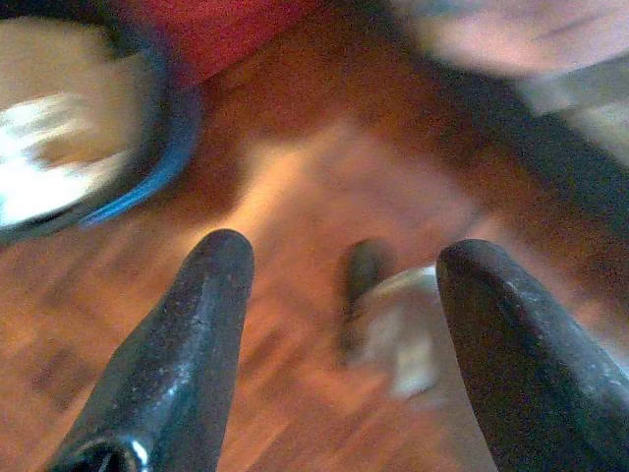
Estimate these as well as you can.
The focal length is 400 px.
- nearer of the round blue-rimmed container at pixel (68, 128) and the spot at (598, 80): The spot at (598, 80)
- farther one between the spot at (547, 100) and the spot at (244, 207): The spot at (244, 207)
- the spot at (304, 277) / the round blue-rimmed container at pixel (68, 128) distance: 15in
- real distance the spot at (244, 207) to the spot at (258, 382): 11in
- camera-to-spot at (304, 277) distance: 26in
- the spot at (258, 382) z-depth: 26in
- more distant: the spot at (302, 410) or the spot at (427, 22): The spot at (302, 410)
